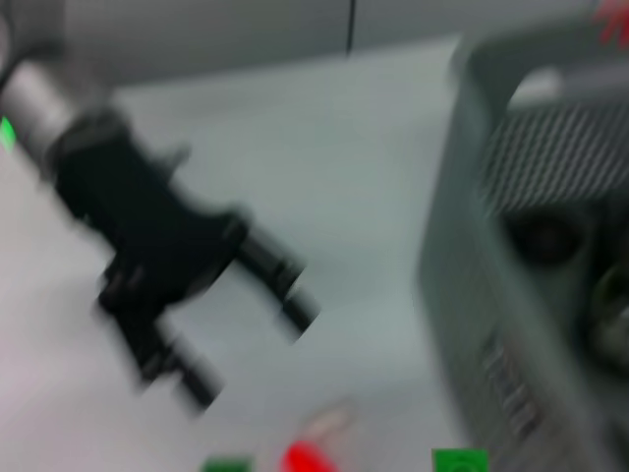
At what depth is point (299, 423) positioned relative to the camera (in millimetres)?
406

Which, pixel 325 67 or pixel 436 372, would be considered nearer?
pixel 436 372

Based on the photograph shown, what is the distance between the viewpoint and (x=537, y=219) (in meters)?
0.495

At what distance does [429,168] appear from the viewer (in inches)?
21.46

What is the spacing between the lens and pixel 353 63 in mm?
630

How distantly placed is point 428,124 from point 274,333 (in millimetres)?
266

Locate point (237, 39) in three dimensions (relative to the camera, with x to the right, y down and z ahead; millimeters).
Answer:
(-104, -249, 746)

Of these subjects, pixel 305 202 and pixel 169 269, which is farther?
pixel 305 202

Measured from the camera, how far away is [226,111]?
1.920 ft

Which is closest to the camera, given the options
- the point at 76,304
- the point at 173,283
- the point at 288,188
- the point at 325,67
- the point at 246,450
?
the point at 173,283

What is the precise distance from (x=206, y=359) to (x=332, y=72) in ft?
1.106

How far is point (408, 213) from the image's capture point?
1.687ft

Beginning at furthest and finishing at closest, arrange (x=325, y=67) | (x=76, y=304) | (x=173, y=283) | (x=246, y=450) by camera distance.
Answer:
1. (x=325, y=67)
2. (x=76, y=304)
3. (x=246, y=450)
4. (x=173, y=283)

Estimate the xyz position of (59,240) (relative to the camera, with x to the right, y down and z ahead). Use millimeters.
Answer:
(-214, 1, 491)

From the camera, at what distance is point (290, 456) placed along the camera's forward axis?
0.375 m

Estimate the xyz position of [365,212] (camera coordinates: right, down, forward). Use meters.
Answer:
(0.038, -0.023, 0.514)

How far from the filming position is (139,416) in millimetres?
407

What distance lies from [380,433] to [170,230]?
205mm

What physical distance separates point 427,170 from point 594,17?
19.7 cm

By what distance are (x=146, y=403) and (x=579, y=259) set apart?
350 mm

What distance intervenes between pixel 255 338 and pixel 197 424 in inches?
2.85

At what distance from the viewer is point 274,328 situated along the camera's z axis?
1.467ft

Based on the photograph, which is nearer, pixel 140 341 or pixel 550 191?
pixel 140 341
